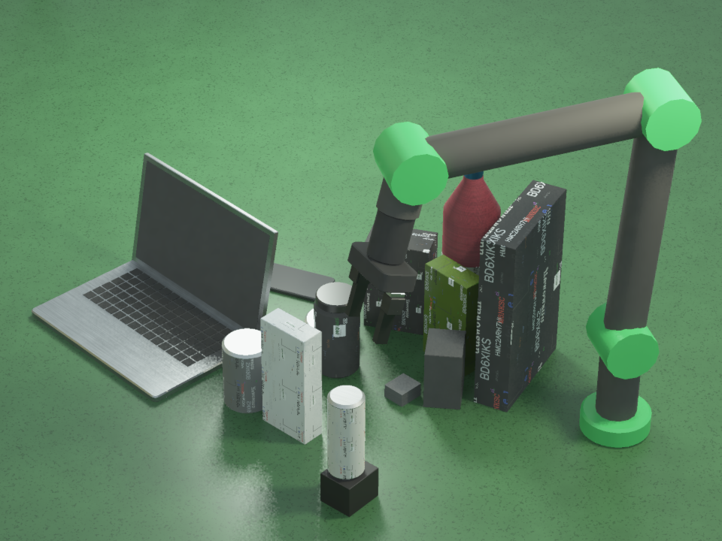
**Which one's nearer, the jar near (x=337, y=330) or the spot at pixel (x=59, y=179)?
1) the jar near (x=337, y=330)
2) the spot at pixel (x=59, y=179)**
1

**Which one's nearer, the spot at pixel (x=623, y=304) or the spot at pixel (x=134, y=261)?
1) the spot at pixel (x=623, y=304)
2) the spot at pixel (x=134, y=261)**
1

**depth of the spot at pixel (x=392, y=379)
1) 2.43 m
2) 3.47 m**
2

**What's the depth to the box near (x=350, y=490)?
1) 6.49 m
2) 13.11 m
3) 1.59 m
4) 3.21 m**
4

